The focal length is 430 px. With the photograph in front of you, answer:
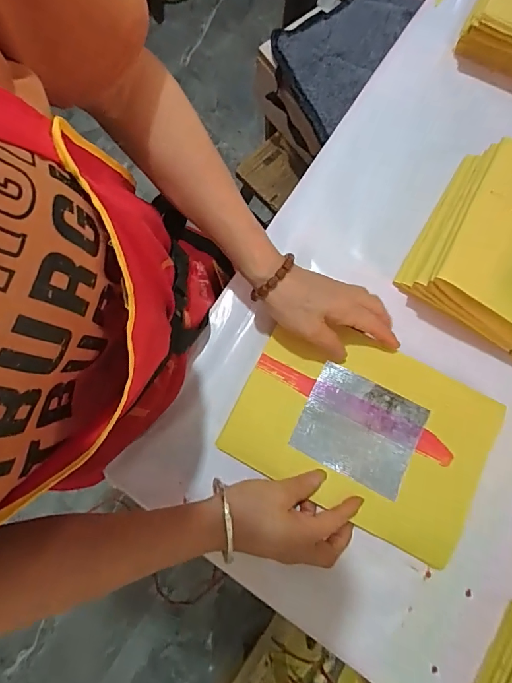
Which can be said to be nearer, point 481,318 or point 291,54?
point 481,318

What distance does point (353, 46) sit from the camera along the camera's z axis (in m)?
0.67

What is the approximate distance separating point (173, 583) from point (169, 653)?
0.541 feet

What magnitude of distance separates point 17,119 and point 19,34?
0.201 feet

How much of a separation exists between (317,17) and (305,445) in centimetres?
71.6

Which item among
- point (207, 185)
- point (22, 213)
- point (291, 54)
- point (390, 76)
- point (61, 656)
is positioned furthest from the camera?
point (61, 656)

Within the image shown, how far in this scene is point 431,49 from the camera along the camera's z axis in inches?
18.96

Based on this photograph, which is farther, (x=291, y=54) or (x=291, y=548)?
(x=291, y=54)

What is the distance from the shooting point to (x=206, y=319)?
43.9 centimetres

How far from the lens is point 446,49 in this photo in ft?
1.57

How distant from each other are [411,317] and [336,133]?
0.23 metres

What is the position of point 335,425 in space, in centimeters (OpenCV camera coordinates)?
(7.3, 7.4, 42.0)

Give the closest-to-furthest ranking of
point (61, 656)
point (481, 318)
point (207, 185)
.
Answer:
1. point (207, 185)
2. point (481, 318)
3. point (61, 656)

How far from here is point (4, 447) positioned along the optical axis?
6.98 inches

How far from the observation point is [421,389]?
421 mm

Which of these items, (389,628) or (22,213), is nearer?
(22,213)

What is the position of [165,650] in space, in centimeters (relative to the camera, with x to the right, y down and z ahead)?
(-25.3, 81.9, 125.3)

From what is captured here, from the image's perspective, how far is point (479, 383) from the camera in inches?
17.71

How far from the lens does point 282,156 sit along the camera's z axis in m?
0.86

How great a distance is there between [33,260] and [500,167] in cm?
39.9

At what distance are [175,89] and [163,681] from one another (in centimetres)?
146.2

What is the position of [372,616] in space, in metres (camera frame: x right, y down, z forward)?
(0.101, 0.237, 0.415)

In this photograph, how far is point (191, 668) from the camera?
1.26m
